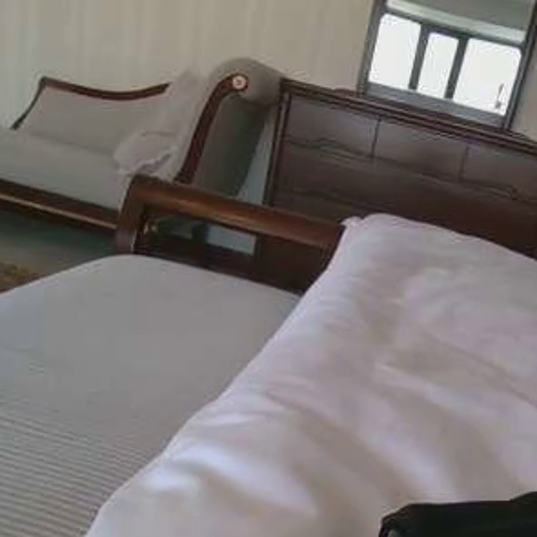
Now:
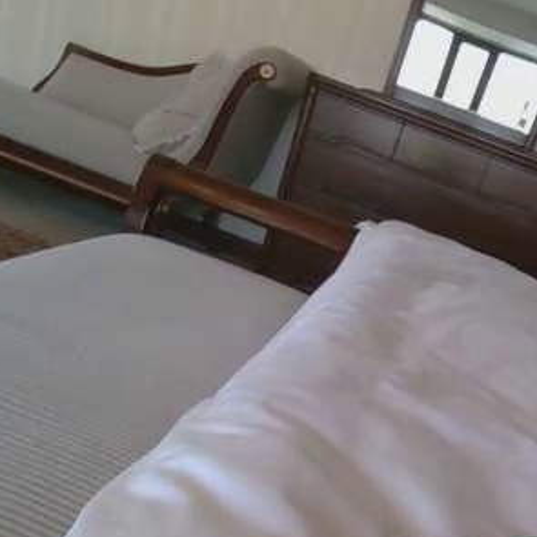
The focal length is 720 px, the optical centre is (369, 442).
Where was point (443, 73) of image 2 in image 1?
[414, 65]
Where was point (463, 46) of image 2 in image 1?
[431, 36]
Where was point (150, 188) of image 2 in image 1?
[136, 210]
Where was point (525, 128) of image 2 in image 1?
[501, 110]
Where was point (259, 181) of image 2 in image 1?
[243, 190]
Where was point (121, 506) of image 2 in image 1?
[138, 498]
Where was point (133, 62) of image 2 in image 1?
[107, 89]
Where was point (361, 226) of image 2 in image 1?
[347, 223]
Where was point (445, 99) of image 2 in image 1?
[418, 90]
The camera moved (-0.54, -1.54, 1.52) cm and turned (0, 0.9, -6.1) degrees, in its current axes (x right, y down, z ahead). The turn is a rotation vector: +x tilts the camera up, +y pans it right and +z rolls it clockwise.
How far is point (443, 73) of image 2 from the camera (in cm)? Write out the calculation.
Match in image 1: (414, 65)
Lens distortion: small
Without the rotation = (414, 65) rotated by (0, -0.9, 6.1) degrees = (442, 72)
Parallax in x = 442 - 443 = -1 px, too small to triangulate
Depth ≈ 307.2 cm
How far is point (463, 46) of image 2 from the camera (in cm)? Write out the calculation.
Match in image 1: (431, 36)
Lens distortion: small
Without the rotation = (431, 36) rotated by (0, -0.9, 6.1) degrees = (462, 45)
Parallax in x = 462 - 463 = -1 px, too small to triangulate
Depth ≈ 302.3 cm
